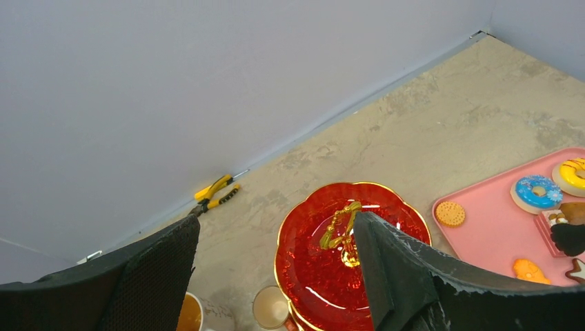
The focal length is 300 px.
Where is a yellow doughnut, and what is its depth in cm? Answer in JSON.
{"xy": [569, 169], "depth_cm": 49.7}
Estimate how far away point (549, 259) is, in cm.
45.6
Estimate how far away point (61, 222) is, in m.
0.59
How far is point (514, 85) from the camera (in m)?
0.65
